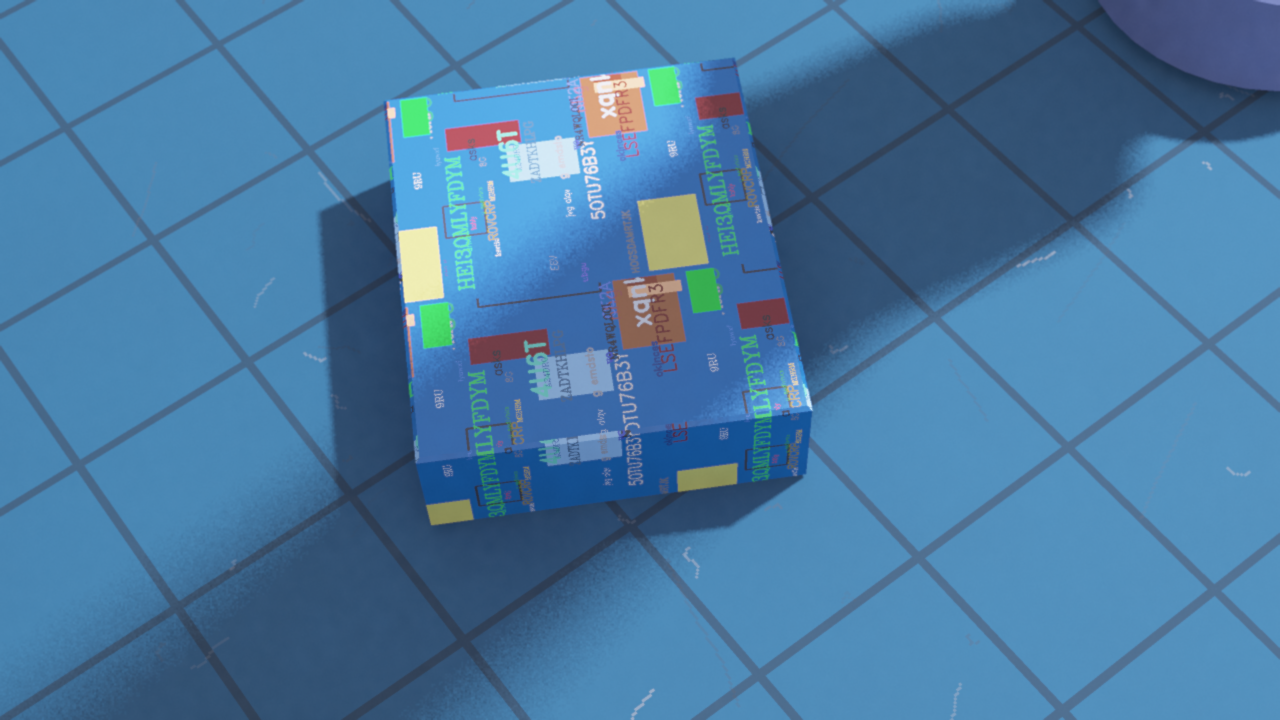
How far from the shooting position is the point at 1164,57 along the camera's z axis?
1.427ft

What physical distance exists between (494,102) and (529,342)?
0.199 ft

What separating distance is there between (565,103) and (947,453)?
10.7 cm

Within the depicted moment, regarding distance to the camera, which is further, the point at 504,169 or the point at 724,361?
the point at 504,169

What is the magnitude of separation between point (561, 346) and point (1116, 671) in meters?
0.121

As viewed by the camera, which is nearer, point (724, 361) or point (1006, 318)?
point (724, 361)

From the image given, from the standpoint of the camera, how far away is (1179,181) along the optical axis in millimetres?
423

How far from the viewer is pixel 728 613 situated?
0.371 m

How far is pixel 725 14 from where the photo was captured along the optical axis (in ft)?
1.483

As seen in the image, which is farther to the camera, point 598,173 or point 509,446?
point 598,173

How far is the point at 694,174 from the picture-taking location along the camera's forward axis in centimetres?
39.4

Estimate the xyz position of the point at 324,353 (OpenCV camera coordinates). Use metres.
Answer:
(-0.066, -0.001, 0.405)

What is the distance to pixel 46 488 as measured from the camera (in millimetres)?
389

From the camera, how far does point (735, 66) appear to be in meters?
0.410

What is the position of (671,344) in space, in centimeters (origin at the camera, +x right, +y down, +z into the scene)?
(0.6, -0.3, 37.2)

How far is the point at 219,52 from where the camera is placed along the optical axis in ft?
1.475

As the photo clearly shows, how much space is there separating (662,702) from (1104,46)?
0.619 feet

